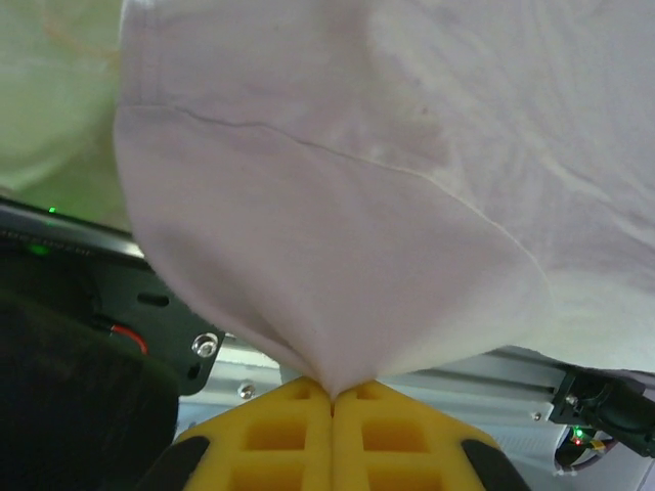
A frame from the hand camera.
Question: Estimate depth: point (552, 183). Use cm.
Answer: 31.9 centimeters.

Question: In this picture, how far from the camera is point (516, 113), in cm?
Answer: 29.6 centimeters.

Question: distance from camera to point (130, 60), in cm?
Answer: 18.2 centimeters.

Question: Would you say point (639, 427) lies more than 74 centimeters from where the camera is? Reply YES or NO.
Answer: NO.

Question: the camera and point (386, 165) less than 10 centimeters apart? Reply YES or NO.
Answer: NO.

